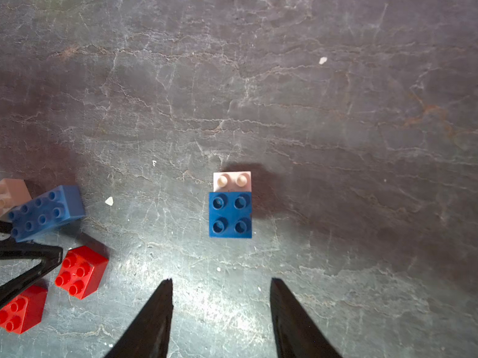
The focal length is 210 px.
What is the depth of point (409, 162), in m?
0.171
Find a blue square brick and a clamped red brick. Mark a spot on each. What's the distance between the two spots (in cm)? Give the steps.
Blue square brick: pixel (55, 208), depth: about 19.7 cm
Clamped red brick: pixel (78, 279), depth: about 19.0 cm
Gap in the image plane: about 6.6 cm
Depth gap = 19.7 - 19.0 = 0.7 cm
Straight-line distance = sqrt(gap in the image plane^2 + depth gap^2) = sqrt(6.6^2 + 0.7^2) = 6.6 cm
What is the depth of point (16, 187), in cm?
21.8
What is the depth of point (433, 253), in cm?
16.3
